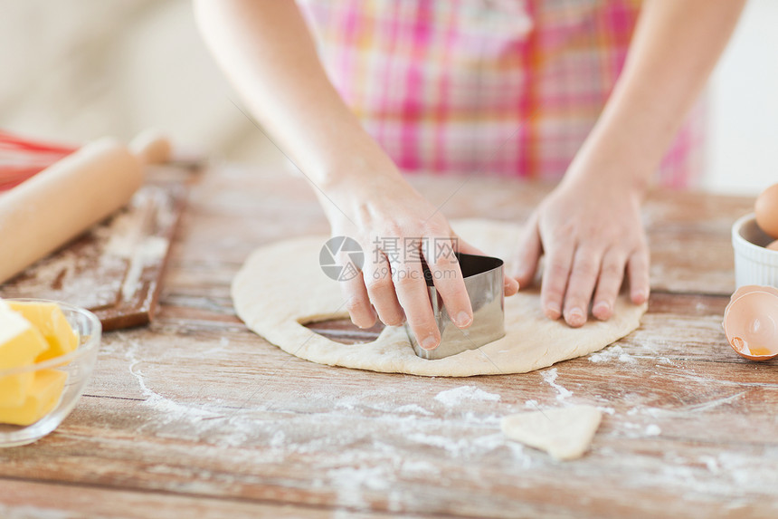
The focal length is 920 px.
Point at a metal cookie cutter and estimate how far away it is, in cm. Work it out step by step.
Position in the image: (481, 306)
Edges: (438, 358), (498, 258)
Span in the image = √((498 − 438)² + (358 − 258)²) = 117 px
True span ≈ 8.8 cm
Depth = focal length × true span / span in the image = 920 × 8.8 / 117 = 69.2 cm
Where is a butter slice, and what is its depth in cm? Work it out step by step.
Position in the image: (49, 327)
Edges: (19, 301), (71, 350)
Span in the image = √((71 − 19)² + (350 − 301)²) = 71 px
True span ≈ 4.7 cm
Depth = focal length × true span / span in the image = 920 × 4.7 / 71 = 60.9 cm
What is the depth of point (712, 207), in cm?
99.6
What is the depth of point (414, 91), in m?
1.041
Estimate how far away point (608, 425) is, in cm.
62.2
